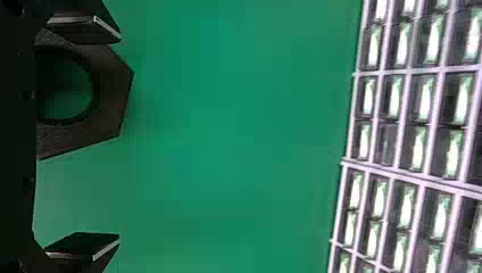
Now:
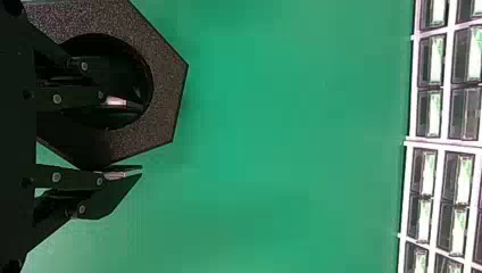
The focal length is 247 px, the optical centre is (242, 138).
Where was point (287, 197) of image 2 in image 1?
[234, 204]
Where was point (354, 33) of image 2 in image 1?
[303, 68]
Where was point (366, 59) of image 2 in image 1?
[312, 91]
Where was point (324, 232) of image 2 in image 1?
[265, 235]
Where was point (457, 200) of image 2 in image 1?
[373, 214]
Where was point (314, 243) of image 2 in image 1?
[256, 245]
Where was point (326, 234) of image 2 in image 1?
[267, 237]
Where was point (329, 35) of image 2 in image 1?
[281, 68]
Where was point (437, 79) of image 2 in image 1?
[368, 112]
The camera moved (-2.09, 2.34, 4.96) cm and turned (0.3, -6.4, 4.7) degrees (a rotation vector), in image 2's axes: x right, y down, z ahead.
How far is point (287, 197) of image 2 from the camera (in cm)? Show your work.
In image 1: (234, 204)
Lens distortion: small
Without the rotation = (234, 204) rotated by (-0.3, 6.4, -4.7) degrees = (267, 205)
Disparity in x = 267 - 287 = -20 px
Pixels from centre = 267 - 242 = 25 px
Depth = (focal length * move right - pixels from centre * move ahead) / disparity = (247 * (-2.09) - 25 * 4.96) / (-20) = (-516.23 - 124) / (-20) = -640.23 / (-20) = 32.0 cm
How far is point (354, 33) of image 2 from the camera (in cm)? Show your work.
In image 1: (303, 68)
Lens distortion: small
Without the rotation = (303, 68) rotated by (-0.3, 6.4, -4.7) degrees = (327, 61)
Disparity in y = 61 - 33 = 28 px
Pixels from centre = 61 - 138 = -77 px
Depth = (focal length * move down - pixels from centre * move ahead) / disparity = (247 * 2.34 - (-77) * 4.96) / 28 = (577.98 - (-381.92)) / 28 = 959.9 / 28 = 34.3 cm
